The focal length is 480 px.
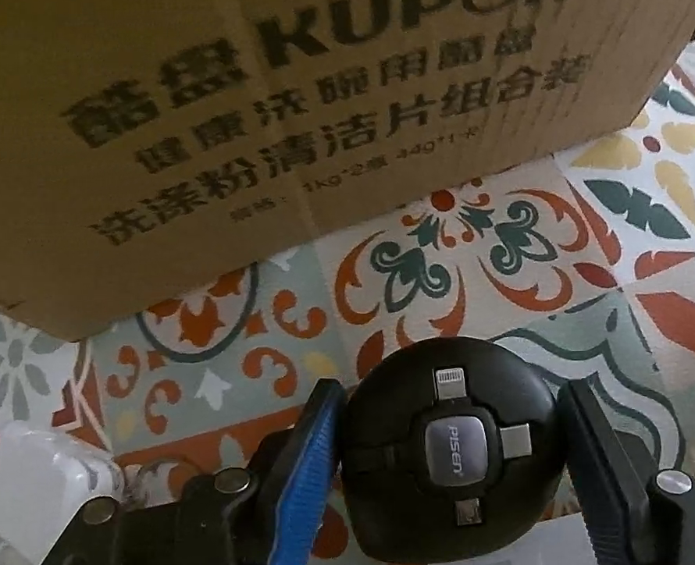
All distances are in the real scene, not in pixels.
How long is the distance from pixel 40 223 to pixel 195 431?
0.083 meters

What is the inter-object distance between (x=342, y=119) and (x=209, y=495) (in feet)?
0.270

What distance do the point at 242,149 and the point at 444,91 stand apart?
1.91 inches

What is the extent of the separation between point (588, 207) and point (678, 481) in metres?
0.114

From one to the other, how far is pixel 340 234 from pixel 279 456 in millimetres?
86

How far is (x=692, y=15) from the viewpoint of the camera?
0.309 feet

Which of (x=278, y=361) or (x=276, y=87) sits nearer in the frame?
(x=276, y=87)

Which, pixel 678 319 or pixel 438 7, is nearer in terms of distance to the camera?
pixel 438 7

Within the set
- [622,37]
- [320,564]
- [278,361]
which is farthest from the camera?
[278,361]

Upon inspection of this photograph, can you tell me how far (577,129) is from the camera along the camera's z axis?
0.145m

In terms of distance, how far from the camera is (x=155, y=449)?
147 mm

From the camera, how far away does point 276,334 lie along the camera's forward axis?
0.154 metres

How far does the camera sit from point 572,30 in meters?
0.093

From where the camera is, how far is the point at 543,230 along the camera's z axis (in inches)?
6.02

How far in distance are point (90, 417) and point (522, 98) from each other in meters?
0.177

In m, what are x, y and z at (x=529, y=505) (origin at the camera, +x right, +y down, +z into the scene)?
(0.039, 0.052, 0.095)

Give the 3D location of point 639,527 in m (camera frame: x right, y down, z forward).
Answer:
(0.045, 0.041, 0.060)

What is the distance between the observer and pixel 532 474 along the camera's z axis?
95mm

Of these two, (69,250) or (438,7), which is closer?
(438,7)

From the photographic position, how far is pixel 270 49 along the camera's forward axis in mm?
78

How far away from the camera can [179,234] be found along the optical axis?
123 mm

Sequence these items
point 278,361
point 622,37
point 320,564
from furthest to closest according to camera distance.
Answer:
1. point 278,361
2. point 320,564
3. point 622,37

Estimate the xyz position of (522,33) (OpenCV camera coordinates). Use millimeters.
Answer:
(37, -56, 92)
